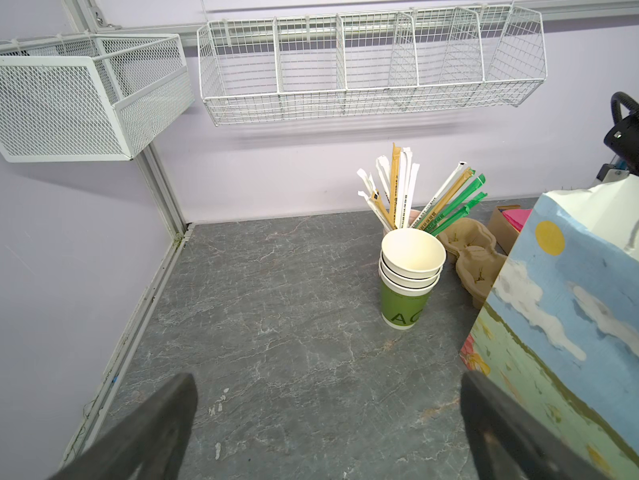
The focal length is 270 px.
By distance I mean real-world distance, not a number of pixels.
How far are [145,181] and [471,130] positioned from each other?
78.4cm

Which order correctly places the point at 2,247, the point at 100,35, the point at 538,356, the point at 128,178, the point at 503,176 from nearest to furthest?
the point at 538,356 → the point at 2,247 → the point at 100,35 → the point at 128,178 → the point at 503,176

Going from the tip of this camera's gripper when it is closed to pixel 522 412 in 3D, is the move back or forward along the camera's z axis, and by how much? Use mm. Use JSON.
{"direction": "back", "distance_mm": 20}

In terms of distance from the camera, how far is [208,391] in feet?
1.312

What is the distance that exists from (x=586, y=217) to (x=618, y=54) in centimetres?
60.3

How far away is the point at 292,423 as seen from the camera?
1.190 feet

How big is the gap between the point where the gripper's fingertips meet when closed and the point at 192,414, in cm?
4.6

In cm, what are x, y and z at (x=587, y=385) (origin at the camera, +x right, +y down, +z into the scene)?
(23.3, 11.7, 23.2)

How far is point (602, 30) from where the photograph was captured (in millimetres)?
550

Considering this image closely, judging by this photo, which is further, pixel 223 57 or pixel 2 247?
pixel 223 57

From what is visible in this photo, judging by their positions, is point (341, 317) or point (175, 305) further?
point (175, 305)

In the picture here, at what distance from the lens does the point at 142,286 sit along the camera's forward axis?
589 millimetres

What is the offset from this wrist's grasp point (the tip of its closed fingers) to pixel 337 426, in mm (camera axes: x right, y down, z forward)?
(24, 179, 263)

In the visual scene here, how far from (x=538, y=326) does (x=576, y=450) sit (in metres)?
0.106

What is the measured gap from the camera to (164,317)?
0.500 meters

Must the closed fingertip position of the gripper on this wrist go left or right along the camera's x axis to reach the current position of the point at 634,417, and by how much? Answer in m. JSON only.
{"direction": "right", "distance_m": 0.237}

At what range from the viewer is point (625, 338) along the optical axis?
0.199m

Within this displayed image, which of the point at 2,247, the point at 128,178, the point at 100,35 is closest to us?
the point at 2,247

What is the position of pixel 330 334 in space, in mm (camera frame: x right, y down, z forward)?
(20, 147, 455)

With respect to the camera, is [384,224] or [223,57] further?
[223,57]

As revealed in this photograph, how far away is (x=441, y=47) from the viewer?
0.542 meters

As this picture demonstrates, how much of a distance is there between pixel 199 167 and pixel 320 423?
22.50 inches

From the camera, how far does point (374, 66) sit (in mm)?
554

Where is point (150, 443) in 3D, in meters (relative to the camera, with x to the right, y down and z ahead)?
(-0.046, 0.052, 0.075)

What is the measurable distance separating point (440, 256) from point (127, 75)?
0.621 m

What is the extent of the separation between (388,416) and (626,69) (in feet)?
2.853

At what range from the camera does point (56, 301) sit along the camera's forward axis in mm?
400
